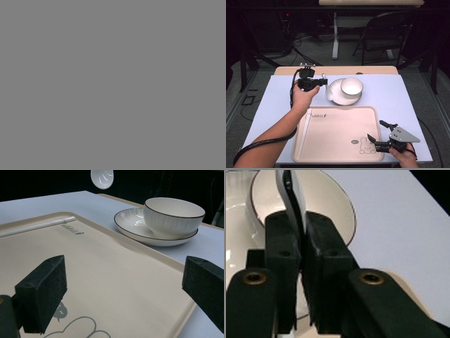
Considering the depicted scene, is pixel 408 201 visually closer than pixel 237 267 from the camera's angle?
No

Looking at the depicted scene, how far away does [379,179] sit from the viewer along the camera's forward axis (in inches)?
19.26

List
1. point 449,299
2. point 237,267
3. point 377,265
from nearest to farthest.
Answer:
point 237,267 < point 377,265 < point 449,299

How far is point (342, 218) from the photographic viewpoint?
0.31m

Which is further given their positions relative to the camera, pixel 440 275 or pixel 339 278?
pixel 440 275

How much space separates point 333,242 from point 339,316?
0.02 metres

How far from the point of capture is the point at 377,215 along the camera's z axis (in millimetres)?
440

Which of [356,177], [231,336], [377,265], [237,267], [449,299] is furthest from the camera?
[356,177]

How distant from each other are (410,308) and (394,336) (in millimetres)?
11

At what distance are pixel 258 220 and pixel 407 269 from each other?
0.24 metres

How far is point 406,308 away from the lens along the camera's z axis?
0.07 meters

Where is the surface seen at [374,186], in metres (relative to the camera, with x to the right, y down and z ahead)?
(0.057, -0.109, 0.472)

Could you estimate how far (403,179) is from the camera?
1.712 feet

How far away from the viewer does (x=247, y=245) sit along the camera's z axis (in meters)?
0.30

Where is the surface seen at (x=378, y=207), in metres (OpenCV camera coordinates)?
(0.059, -0.071, 0.450)

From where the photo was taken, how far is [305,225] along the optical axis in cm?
10.3

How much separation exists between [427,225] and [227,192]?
0.32 meters

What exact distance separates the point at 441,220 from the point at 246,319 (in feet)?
1.62

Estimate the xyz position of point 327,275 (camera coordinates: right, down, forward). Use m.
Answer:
(-0.003, 0.006, 0.085)

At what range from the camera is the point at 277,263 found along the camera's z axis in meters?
0.08

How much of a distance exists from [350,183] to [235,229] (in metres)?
0.21

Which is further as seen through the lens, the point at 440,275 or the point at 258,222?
the point at 440,275

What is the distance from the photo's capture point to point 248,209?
0.26m
